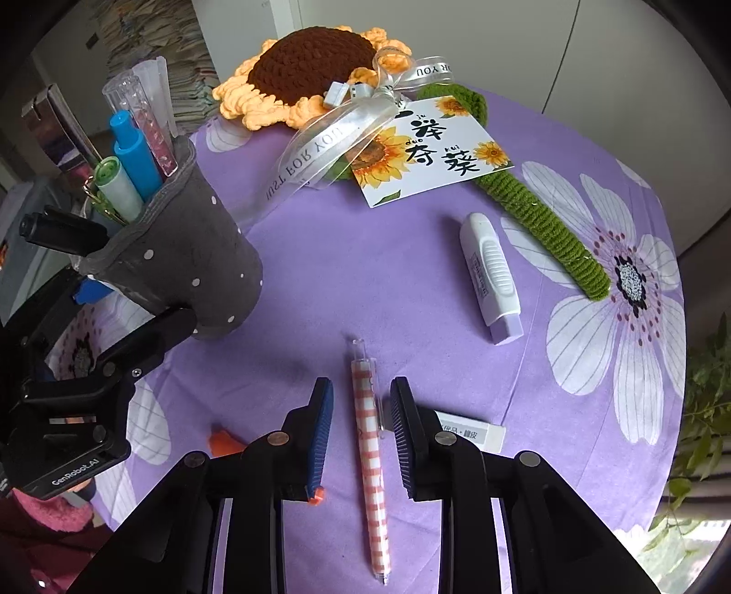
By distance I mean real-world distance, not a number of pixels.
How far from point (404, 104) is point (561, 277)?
17.3 centimetres

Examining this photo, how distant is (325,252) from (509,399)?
13.8 centimetres

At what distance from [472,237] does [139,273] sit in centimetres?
16.4

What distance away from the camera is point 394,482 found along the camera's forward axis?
0.124 m

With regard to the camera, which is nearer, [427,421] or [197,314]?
[427,421]

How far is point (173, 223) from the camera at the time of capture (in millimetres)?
79

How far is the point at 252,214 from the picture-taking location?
18.4 cm

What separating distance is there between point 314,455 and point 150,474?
14.9 centimetres

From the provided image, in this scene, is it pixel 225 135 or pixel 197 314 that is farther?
pixel 225 135

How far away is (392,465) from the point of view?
127mm

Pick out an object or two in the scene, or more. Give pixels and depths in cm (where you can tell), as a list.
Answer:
- white eraser [470, 432]
- white correction tape [491, 269]: 13.7 cm
- crochet sunflower [310, 68]
- pink checked pen [370, 448]: 12.5 cm

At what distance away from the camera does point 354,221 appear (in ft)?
0.582

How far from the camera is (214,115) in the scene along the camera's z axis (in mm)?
247

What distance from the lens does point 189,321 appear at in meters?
0.112

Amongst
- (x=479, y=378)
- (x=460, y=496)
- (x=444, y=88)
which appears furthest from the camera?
(x=444, y=88)

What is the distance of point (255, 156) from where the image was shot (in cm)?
21.1

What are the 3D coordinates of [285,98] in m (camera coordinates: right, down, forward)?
(-0.068, -0.188, 0.188)

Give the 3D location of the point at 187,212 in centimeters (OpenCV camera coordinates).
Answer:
(-6.4, -3.6, 8.3)
